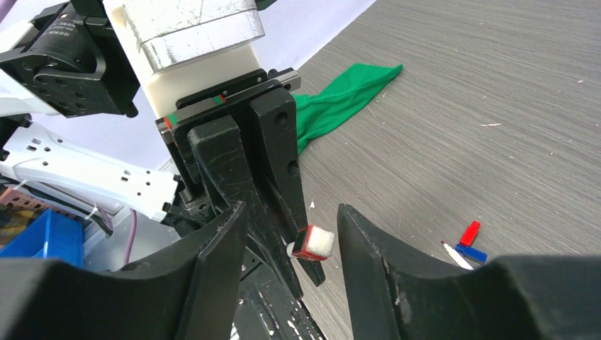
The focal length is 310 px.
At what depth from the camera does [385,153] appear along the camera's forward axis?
49.7 centimetres

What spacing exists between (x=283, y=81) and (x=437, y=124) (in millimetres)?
392

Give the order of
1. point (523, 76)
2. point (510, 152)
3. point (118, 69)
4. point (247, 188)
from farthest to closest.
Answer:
point (523, 76)
point (510, 152)
point (118, 69)
point (247, 188)

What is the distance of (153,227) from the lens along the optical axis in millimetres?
656

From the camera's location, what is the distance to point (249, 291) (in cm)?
47.5

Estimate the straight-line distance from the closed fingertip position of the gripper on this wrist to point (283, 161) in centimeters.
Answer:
3.1

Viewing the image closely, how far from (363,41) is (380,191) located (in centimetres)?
37.7

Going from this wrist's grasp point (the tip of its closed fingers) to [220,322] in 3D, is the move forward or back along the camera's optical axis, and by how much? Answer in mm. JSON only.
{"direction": "back", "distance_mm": 54}

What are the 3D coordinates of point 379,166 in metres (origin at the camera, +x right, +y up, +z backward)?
(0.132, 0.011, -0.489)

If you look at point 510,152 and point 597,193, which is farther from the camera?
point 510,152

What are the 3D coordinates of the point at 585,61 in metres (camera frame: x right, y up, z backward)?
(0.407, 0.159, -0.428)

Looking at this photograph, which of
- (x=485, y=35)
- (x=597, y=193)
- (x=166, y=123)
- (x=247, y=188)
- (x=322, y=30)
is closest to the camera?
(x=166, y=123)

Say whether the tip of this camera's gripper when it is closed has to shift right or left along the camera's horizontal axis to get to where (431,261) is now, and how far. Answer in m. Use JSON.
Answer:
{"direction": "right", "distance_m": 0.038}

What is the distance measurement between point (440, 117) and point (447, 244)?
20.7 cm

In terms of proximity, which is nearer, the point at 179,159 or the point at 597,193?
the point at 179,159

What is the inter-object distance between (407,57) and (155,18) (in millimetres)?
581

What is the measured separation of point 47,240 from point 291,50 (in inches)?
27.44

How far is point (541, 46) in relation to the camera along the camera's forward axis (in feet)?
1.542

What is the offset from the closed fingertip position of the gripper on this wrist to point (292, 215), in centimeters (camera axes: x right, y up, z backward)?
(0.0, -0.6, -2.9)

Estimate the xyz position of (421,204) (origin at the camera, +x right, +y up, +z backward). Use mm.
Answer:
(174, -43, -428)

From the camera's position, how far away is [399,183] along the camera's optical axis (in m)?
0.459

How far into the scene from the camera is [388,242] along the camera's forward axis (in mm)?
94

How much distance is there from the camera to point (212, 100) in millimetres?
147

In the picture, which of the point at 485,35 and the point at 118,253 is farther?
the point at 118,253

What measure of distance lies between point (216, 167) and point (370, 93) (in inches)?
18.65

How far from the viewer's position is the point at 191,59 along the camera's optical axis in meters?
0.103

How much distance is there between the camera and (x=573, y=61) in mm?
435
